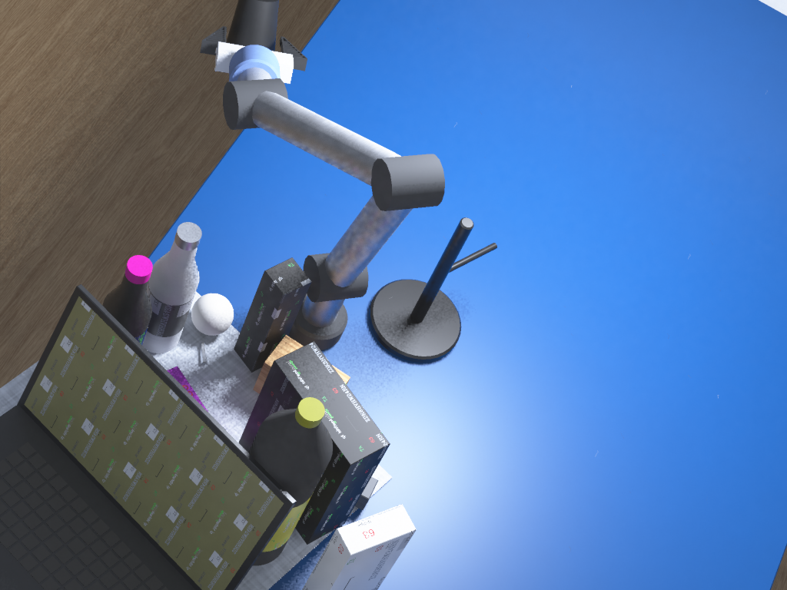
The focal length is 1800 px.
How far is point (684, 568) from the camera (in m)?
2.360
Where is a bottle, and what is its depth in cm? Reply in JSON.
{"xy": [173, 290], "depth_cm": 219.9}
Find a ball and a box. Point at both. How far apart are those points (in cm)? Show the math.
Ball: pixel (212, 314), depth: about 231.0 cm
Box: pixel (271, 313), depth: about 223.1 cm
Difference across the image: about 8.2 cm
Depth difference = 231.0 - 223.1 = 7.9 cm
Straight-line distance = sqrt(difference across the image^2 + depth difference^2) = sqrt(8.2^2 + 7.9^2) = 11.4 cm
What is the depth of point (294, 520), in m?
2.111
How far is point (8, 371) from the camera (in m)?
3.216
